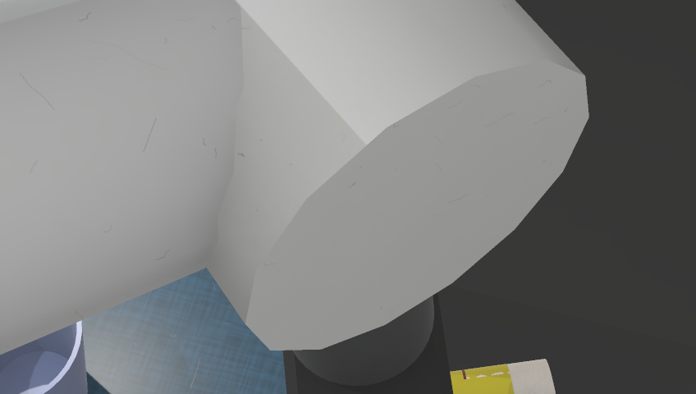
Would you say the spot at pixel (245, 345) sits under 60 cm away from the camera? Reply YES or NO. -> NO
Is the separation between the spot at pixel (527, 55) and the camera under 10 cm? Reply YES or NO. -> NO
i need the depth for the spot at pixel (207, 277) -> 87.8 cm, roughly.
For the spot at pixel (665, 179) and the spot at pixel (56, 107), which is farther from the camera? -> It would be the spot at pixel (665, 179).
